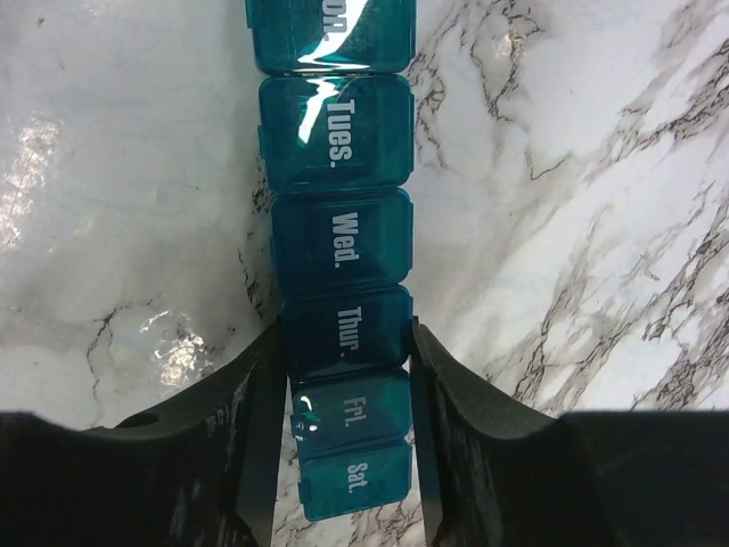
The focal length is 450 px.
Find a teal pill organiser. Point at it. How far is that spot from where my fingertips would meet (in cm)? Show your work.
Where the fingertips would meet: pixel (349, 335), depth ≈ 14.9 cm
Teal pill organiser: pixel (335, 133), depth ≈ 11.1 cm
Forward = object depth − fingertip depth = 11.1 − 14.9 = -3.8 cm
Right of the fingertips ≈ -0.2 cm
Down from the fingertips ≈ -5.5 cm
Total distance = √(forward² + right² + down²) = √((-3.8)² + (-0.2)² + (-5.5)²) = 6.7 cm
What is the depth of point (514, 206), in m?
0.161
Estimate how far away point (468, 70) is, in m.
0.140
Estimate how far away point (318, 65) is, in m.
0.105
